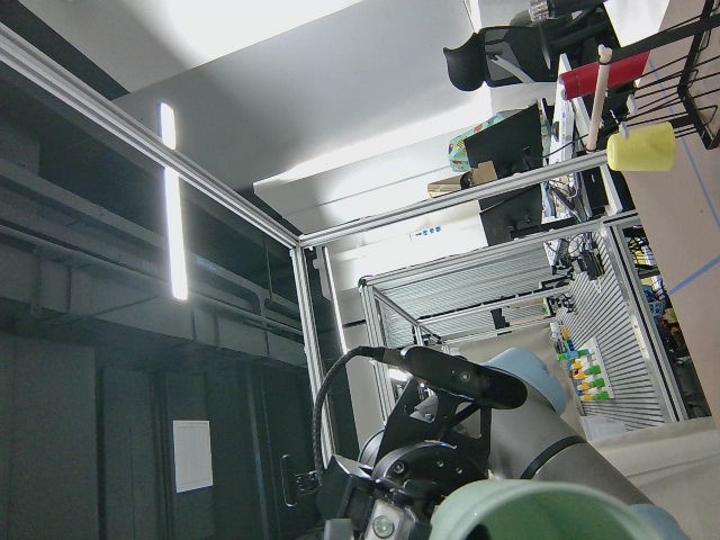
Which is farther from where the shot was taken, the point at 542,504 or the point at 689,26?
the point at 689,26

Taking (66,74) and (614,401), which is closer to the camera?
(66,74)

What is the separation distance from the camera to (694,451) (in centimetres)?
141.8

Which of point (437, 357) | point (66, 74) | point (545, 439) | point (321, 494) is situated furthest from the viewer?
point (66, 74)

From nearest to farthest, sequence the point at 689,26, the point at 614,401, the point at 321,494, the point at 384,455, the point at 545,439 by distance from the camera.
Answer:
the point at 321,494 < the point at 384,455 < the point at 545,439 < the point at 689,26 < the point at 614,401

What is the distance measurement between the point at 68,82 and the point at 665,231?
119.4cm

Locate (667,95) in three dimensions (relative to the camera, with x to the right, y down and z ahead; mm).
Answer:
(568, -320, 955)

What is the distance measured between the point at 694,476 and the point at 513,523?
1.50 meters

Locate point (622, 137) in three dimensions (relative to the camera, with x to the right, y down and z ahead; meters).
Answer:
(0.408, -0.203, 0.806)

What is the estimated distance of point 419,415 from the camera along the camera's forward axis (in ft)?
1.17

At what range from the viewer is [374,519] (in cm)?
21.8

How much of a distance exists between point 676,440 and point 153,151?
1.54 m

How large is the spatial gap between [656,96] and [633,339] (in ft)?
3.47

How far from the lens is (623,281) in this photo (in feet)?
5.87

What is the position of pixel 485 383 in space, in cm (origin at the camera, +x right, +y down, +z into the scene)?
(8.4, 7.8, 35.0)

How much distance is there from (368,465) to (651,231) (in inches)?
45.96

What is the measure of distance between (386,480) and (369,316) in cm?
185.4

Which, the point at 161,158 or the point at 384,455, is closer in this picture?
the point at 384,455

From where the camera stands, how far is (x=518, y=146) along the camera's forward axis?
216.8 cm

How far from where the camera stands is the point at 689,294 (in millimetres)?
1115

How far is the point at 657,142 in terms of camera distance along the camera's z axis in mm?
785

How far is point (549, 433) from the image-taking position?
40.4cm

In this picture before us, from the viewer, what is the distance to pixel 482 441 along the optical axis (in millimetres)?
345
